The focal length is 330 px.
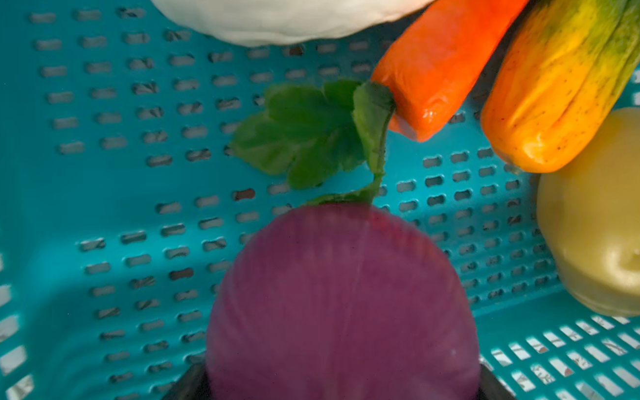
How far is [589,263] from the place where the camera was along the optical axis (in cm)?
13.5

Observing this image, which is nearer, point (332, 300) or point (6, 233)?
point (332, 300)

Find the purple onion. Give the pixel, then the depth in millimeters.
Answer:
(343, 309), 72 millimeters

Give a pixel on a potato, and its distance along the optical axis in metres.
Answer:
(622, 217), 0.124 metres

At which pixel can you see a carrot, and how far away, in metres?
[464, 44], 0.118 metres

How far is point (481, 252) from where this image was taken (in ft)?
0.548

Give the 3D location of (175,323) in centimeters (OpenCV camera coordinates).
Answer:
(-6.1, 4.9, 14.4)

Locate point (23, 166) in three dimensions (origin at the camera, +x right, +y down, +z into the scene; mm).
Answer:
(-109, -12, 127)

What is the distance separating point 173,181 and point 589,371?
0.647 ft

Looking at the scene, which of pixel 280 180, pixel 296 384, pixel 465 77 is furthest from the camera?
pixel 280 180

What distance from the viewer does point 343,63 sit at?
0.471 feet

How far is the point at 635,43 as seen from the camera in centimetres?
12.1

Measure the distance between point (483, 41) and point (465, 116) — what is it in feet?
0.138

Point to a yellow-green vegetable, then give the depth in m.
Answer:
(577,54), 0.116 m

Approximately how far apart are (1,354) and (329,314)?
0.395 ft

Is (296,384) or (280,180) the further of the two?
(280,180)

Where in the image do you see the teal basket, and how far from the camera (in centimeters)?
(48, 157), 12.9 centimeters

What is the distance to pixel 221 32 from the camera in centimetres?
11.0

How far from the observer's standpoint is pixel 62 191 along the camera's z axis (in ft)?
0.431

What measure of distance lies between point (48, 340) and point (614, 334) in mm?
250

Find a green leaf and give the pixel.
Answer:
(307,136)

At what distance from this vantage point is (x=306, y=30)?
0.368 ft

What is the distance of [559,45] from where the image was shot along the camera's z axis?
0.377ft
